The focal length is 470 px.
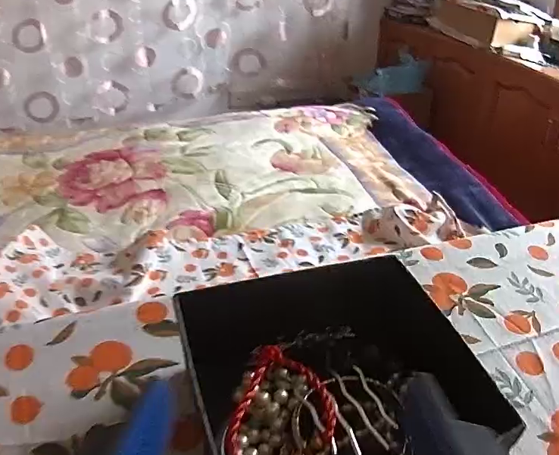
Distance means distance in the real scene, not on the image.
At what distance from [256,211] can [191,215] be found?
13.0cm

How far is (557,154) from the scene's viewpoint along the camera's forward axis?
4.365ft

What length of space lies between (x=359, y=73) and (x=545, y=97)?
41.37 inches

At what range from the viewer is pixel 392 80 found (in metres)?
1.814

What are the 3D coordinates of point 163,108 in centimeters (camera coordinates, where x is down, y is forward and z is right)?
(-54.3, 201.4, -52.2)

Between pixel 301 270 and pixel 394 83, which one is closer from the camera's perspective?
pixel 301 270

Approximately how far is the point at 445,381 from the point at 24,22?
200.7 cm

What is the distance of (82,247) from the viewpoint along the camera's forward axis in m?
0.822

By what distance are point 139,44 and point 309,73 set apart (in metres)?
0.797

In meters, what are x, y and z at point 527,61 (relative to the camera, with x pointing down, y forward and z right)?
(-0.611, 1.427, 0.879)

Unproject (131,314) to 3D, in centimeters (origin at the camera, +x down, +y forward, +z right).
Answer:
(5.6, 29.4, -9.8)

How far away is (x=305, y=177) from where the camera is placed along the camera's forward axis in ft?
3.451

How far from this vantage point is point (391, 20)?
204.8cm

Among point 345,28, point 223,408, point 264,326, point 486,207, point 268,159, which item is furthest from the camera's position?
point 345,28

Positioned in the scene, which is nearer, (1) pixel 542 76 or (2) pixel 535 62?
(1) pixel 542 76

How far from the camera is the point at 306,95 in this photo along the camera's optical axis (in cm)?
217.2

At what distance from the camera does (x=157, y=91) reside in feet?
6.448

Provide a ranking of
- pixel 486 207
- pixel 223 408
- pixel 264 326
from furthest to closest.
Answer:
1. pixel 486 207
2. pixel 264 326
3. pixel 223 408

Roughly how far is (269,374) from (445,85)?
1.839m

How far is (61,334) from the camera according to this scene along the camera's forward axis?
0.903ft

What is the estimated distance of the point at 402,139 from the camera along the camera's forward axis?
49.85 inches

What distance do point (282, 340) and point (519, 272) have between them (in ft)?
0.710

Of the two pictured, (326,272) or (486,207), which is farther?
(486,207)
